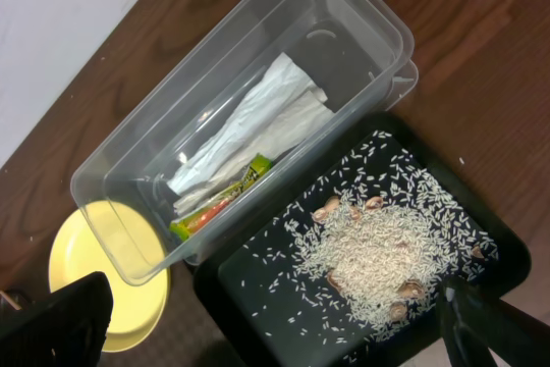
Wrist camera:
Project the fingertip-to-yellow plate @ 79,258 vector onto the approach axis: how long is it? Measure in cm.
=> 28.9
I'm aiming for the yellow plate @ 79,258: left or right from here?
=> left
